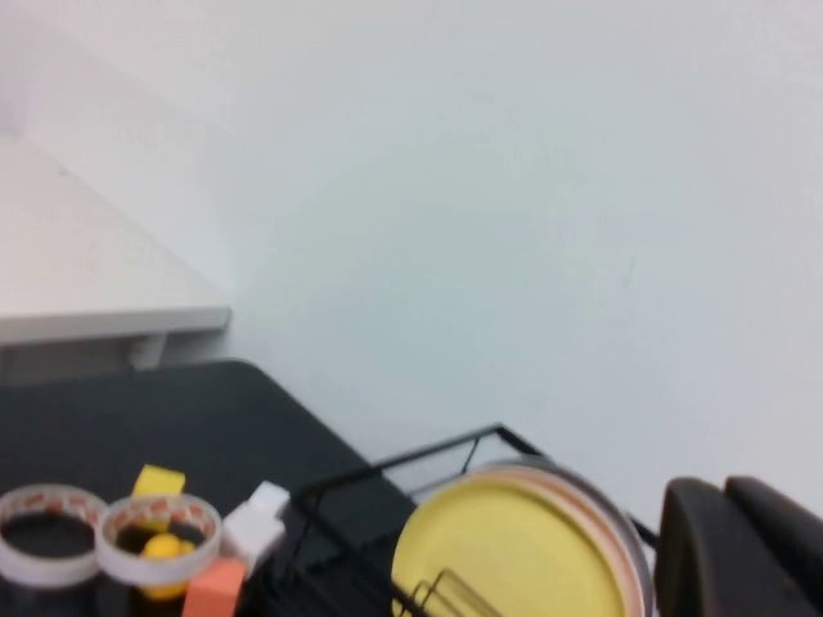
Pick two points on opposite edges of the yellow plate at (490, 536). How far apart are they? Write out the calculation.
Actual size: about 15.3 cm
Opposite edges: (397, 546), (596, 546)
Apparent size = 596 - 397 = 199 px
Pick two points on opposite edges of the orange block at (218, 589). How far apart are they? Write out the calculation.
Actual size: about 3.6 cm
Opposite edges: (189, 584), (239, 593)
Apparent size = sqrt((239 - 189)^2 + (593 - 584)^2) = 51 px
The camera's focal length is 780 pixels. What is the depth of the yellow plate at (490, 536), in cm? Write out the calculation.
Depth = focal length * actual size / apparent size = 780 * 15.3 / 199 = 60.0 cm
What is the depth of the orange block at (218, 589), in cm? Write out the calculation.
Depth = focal length * actual size / apparent size = 780 * 3.6 / 51 = 55.1 cm
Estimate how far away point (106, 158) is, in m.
1.12
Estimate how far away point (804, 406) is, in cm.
64.4
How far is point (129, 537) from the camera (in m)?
0.60
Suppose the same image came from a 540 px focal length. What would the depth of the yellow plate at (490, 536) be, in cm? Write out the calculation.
Depth = focal length * actual size / apparent size = 540 * 15.3 / 199 = 41.5 cm
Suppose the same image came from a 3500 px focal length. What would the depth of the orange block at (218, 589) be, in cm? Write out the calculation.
Depth = focal length * actual size / apparent size = 3500 * 3.6 / 51 = 247.1 cm
